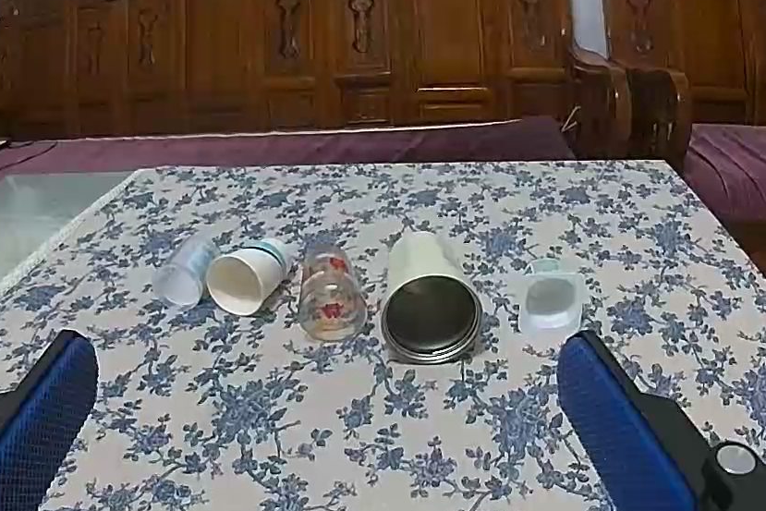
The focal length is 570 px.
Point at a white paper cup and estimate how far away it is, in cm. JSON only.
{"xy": [245, 275], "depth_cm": 58.7}
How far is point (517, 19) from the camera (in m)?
1.491
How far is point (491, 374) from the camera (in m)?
0.469
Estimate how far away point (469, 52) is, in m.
1.540
